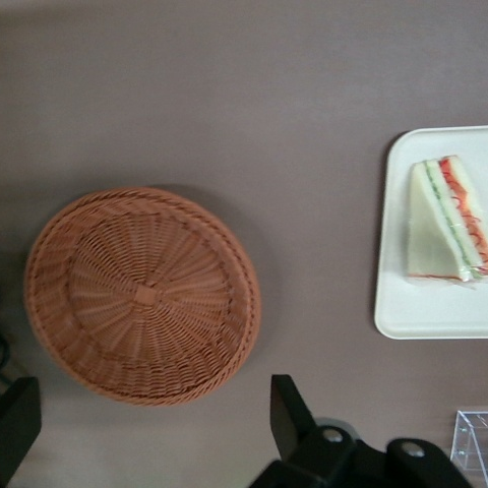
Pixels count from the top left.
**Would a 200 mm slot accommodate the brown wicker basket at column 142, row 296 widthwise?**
no

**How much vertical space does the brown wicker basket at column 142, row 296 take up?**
about 61 mm

